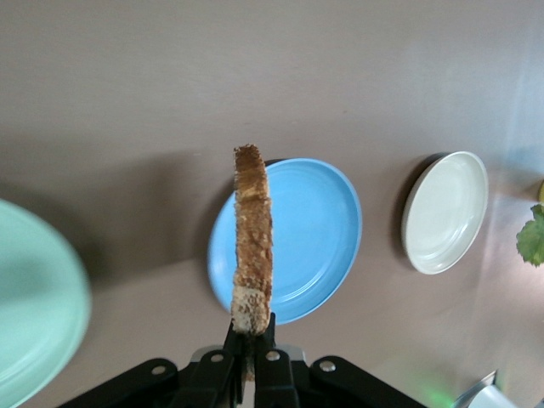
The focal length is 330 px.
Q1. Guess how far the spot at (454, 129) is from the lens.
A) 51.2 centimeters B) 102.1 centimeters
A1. A)

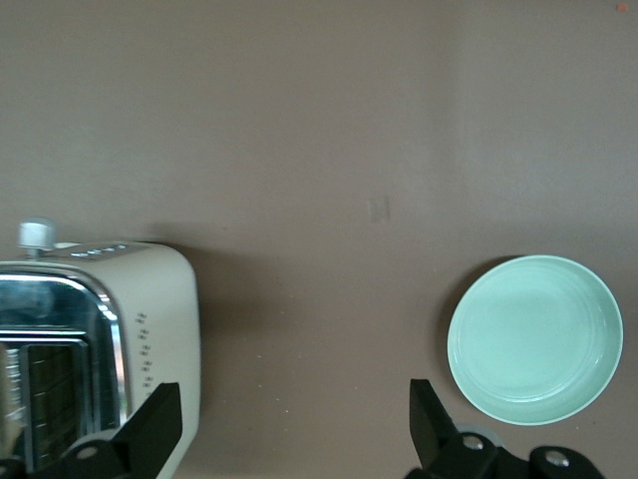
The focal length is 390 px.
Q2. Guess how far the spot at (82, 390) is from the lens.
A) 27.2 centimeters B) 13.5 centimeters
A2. A)

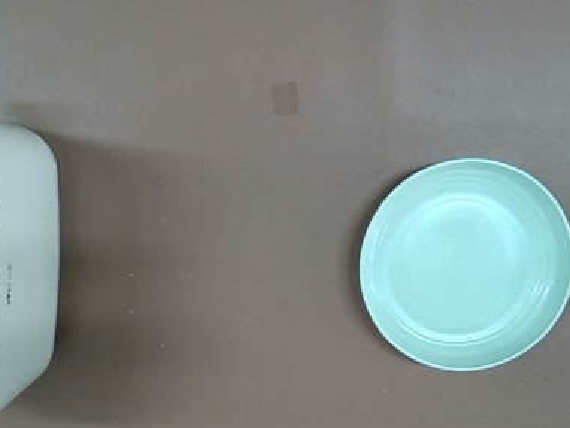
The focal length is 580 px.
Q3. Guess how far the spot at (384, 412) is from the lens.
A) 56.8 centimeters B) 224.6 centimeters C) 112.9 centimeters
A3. A)

